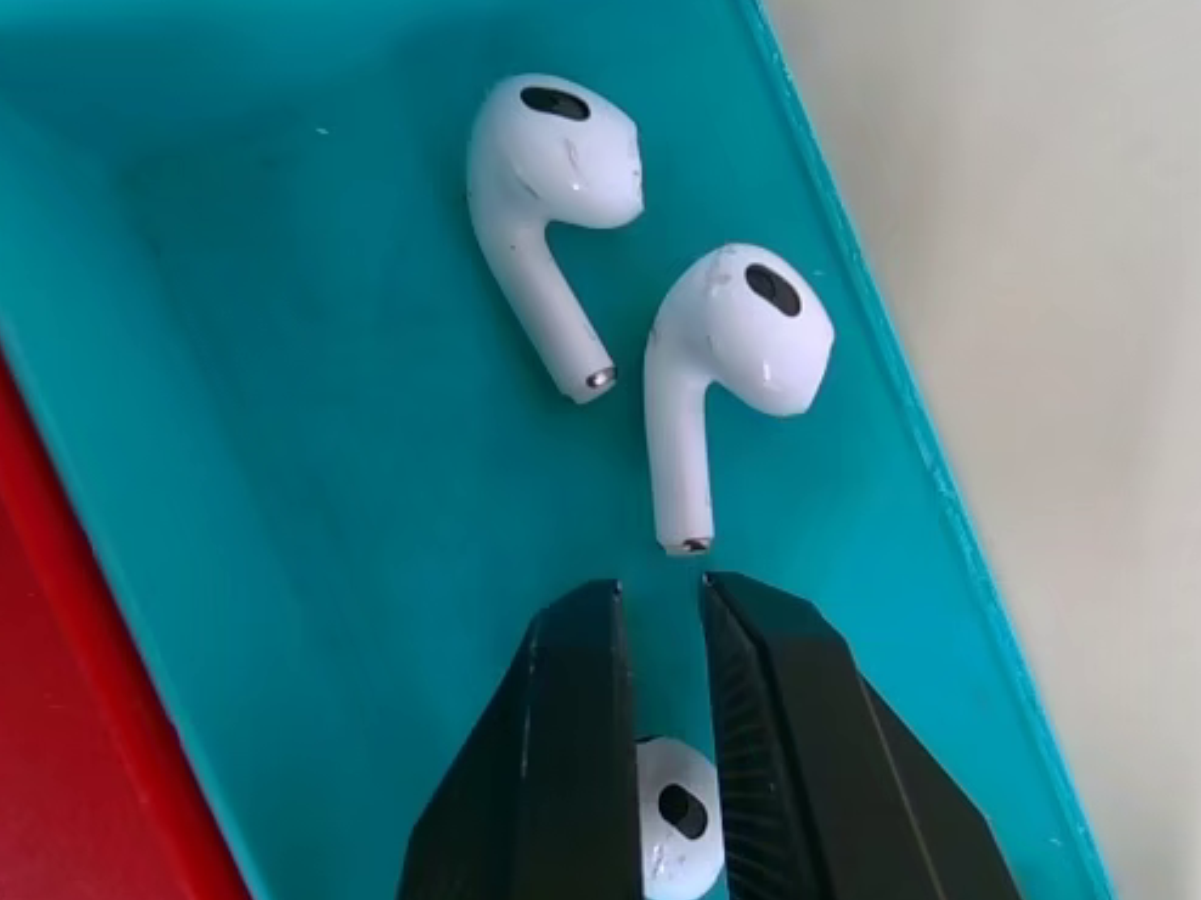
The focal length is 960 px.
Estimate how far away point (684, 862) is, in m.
0.10
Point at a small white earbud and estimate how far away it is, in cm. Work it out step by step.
Position in the image: (555, 152)
Edge pixels: (555, 79), (555, 383)
Size in pixels = 383 − 79 = 304 px
Actual size ≈ 3.2 cm
Depth = focal length × actual size ÷ size in pixels = 960 × 3.2 ÷ 304 = 10.1 cm
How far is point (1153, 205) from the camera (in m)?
0.12
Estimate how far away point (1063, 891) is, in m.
0.13
